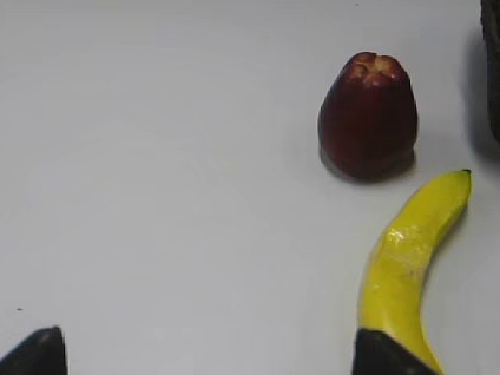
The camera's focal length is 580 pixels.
From the camera's perspective, should a hand pushing the apple located at (368, 114) sideways toward the gripper start on its left or right side? -> Right.
If someone crossed the yellow banana located at (406, 264) over to the gripper's opposite side, would it move right or left as seen by the camera? -> Left.
